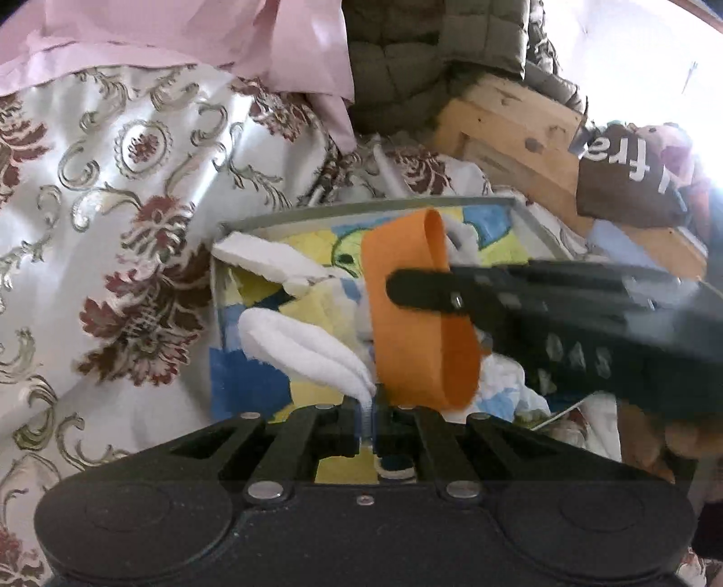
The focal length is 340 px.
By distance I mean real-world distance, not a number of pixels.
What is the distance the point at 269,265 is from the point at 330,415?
0.607 ft

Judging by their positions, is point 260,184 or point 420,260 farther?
point 260,184

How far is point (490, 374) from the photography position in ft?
0.700

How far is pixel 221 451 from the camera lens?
0.230 ft

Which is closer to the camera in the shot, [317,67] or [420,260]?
[420,260]

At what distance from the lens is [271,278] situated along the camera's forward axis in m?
0.262

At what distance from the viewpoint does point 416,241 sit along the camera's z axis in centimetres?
15.3

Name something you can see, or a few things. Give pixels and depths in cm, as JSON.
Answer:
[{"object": "white sock", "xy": [307, 348], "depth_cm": 13.8}, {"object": "tray", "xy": [362, 209], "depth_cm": 33.8}]

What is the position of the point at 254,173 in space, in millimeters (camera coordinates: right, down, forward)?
(-119, -148, 327)

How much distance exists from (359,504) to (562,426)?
8.56 inches

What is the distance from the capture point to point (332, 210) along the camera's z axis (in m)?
0.327

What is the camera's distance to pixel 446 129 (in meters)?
0.519

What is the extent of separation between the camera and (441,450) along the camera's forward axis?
7.5 cm

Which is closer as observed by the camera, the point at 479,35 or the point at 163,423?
the point at 163,423

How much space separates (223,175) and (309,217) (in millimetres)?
100

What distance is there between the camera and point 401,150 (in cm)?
50.6

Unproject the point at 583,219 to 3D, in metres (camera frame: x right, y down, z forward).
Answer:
(0.319, -0.135, 0.409)

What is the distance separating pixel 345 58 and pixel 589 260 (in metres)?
0.468
